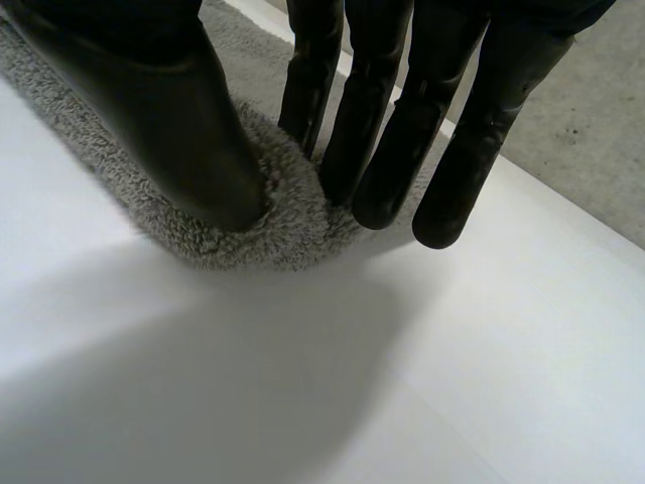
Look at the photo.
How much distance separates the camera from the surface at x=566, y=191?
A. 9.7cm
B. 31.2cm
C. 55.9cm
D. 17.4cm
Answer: C
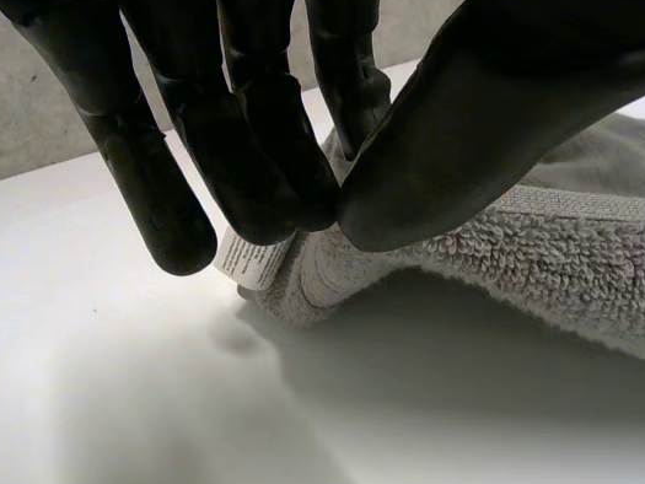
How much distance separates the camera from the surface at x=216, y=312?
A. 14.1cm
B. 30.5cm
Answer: B
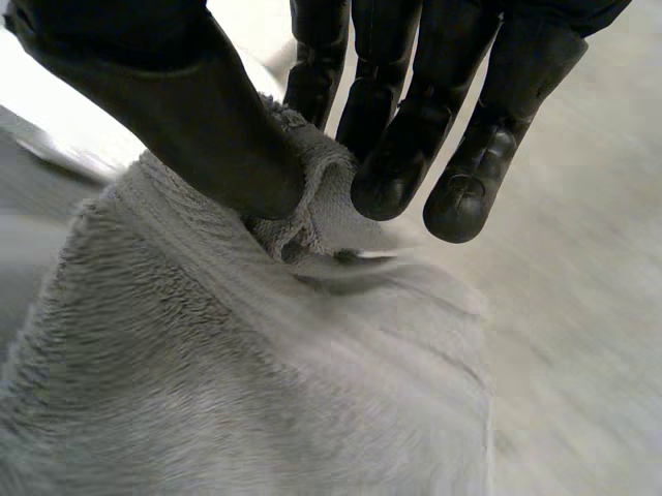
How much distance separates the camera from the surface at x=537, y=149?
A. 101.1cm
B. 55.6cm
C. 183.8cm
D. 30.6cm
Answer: B
